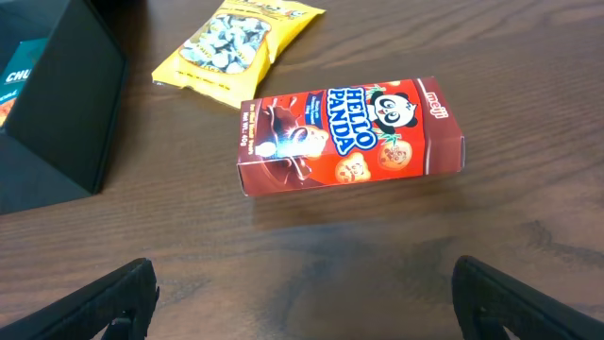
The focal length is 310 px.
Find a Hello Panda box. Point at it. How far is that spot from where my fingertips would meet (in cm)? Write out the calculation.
Where the fingertips would meet: pixel (298, 281), depth ≈ 9.5 cm
Hello Panda box: pixel (368, 132), depth ≈ 19.1 cm
Forward = object depth - fingertip depth = 19.1 - 9.5 = 9.6 cm
Right of the fingertips ≈ 4.3 cm
Down from the fingertips ≈ -5.7 cm
Distance = sqrt(forward^2 + right^2 + down^2) = sqrt(9.6^2 + 4.3^2 + (-5.7)^2) = 12.0 cm
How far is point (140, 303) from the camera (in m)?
0.086
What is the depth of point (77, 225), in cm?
23.0
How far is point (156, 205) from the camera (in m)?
0.232
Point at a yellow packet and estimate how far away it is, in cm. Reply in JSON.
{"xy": [219, 64], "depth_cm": 27.9}
